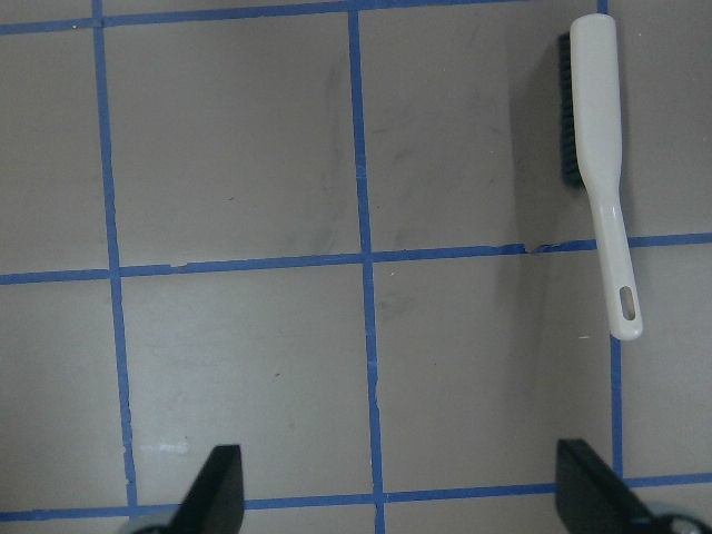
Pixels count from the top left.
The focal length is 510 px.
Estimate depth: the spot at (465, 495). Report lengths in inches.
About 20.1 in.
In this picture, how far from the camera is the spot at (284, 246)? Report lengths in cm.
The depth is 49.8 cm.
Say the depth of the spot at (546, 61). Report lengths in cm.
I'd estimate 48.8 cm.
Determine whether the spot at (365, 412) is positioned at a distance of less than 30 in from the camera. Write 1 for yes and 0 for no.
1
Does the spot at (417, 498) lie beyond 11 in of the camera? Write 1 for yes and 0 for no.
1
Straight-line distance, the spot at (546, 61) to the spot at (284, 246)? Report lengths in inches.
roughly 12.1 in
